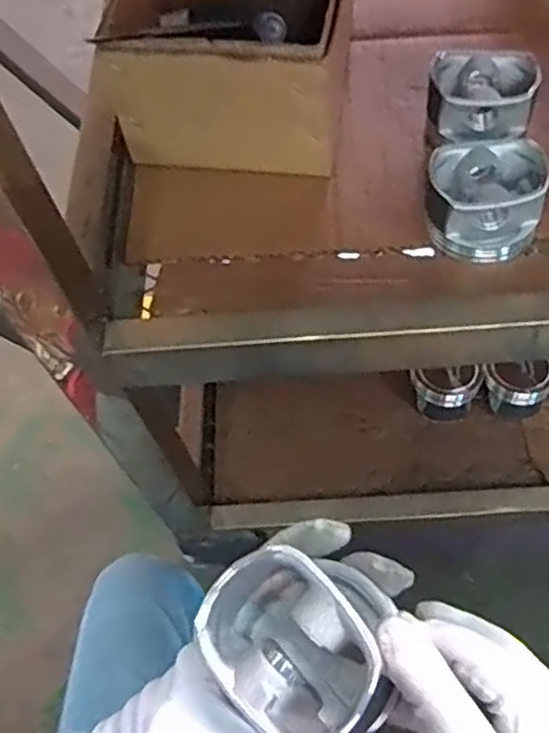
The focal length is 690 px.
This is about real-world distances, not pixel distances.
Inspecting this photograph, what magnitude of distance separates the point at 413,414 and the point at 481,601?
1.860 ft

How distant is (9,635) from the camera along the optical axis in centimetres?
116.7

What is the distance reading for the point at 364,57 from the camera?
59.2cm

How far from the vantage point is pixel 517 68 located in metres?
0.495

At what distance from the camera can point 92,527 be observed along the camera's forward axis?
4.038ft

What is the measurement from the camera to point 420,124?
0.532 m

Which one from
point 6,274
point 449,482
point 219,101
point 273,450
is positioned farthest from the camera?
point 273,450

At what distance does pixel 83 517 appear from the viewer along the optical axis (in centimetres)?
124.4

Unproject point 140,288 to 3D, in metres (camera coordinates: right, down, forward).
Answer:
(-0.089, -0.051, 0.484)

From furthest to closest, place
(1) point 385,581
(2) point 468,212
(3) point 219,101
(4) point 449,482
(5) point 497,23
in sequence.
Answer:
(4) point 449,482 → (5) point 497,23 → (3) point 219,101 → (2) point 468,212 → (1) point 385,581

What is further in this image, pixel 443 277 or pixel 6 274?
pixel 443 277

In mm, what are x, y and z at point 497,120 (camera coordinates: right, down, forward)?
(160, -173, 490)

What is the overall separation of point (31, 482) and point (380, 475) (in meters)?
0.812

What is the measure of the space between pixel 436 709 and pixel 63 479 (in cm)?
114.6

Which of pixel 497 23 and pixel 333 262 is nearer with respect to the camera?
pixel 333 262

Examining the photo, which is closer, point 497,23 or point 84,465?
point 497,23

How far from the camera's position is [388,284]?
443 millimetres

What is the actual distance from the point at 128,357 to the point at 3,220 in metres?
0.113

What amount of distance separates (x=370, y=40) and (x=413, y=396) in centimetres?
34.6

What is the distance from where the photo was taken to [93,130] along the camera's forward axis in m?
0.507

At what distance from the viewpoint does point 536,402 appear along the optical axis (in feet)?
2.296

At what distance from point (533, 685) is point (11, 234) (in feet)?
0.978

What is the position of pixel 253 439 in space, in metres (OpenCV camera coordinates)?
(-0.021, 0.083, 0.759)
